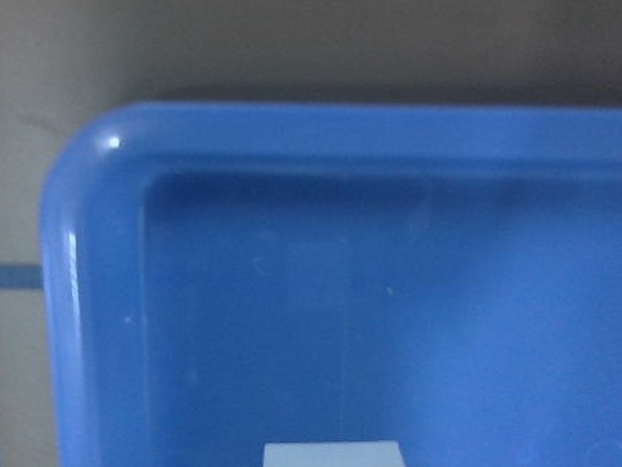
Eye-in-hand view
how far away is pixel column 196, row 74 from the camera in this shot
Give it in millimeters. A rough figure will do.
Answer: Pixel column 196, row 74 sits about 213 mm away.
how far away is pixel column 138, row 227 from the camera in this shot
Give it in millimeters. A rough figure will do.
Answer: Pixel column 138, row 227 sits about 221 mm away.
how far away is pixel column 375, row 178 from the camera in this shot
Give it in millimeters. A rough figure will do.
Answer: Pixel column 375, row 178 sits about 220 mm away.
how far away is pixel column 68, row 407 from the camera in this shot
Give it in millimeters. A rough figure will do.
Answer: Pixel column 68, row 407 sits about 207 mm away.
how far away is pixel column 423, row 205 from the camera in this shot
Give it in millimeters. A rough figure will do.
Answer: Pixel column 423, row 205 sits about 222 mm away.
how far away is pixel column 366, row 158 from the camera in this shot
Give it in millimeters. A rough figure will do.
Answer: Pixel column 366, row 158 sits about 190 mm away.
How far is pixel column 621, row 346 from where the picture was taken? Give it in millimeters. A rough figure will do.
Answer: It's roughly 236 mm from the lens.
